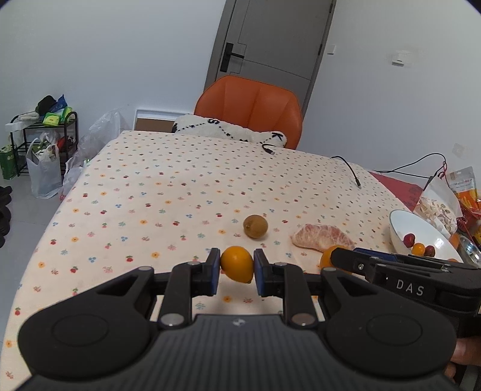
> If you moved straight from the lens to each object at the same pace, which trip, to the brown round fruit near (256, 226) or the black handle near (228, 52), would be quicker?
the brown round fruit
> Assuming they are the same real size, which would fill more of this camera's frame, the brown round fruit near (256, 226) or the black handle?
the brown round fruit
